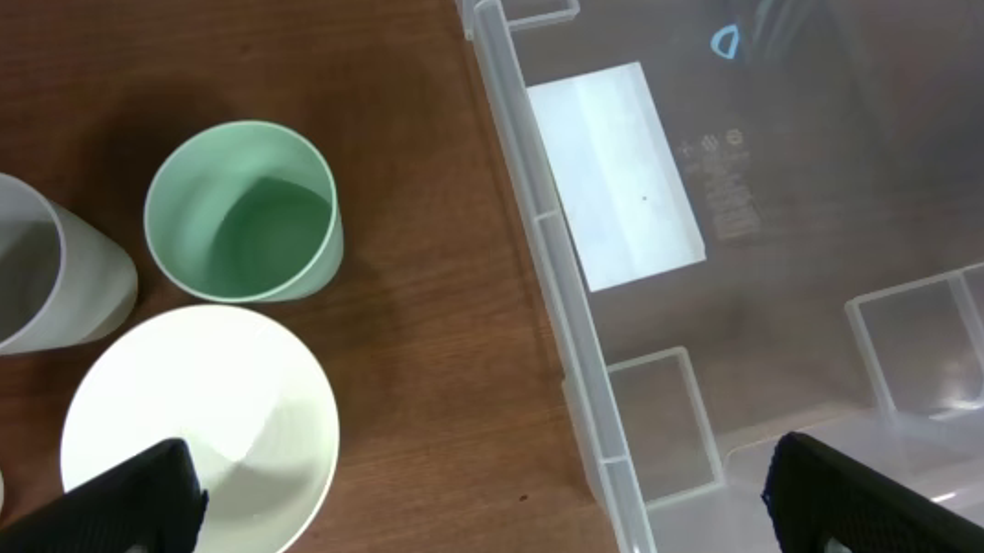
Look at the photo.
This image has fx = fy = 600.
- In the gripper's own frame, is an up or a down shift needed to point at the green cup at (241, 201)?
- It's down.
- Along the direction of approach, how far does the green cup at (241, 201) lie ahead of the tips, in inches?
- Something like 8.5 inches.
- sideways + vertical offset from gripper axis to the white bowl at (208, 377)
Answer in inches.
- You'd move 5.7 inches left and 4.6 inches down.
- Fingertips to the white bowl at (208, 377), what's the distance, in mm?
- It's 255 millimetres.
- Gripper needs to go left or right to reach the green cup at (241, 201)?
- Confirmed: left.
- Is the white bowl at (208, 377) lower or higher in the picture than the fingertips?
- In the picture, the white bowl at (208, 377) appears higher than the fingertips.
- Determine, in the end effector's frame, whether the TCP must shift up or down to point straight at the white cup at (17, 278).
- It's down in the gripper's frame.
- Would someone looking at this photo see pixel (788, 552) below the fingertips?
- Yes.
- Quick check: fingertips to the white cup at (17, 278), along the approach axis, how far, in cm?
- Something like 19.5 centimetres.
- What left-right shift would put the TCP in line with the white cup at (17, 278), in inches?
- Should be 9.5 inches left.
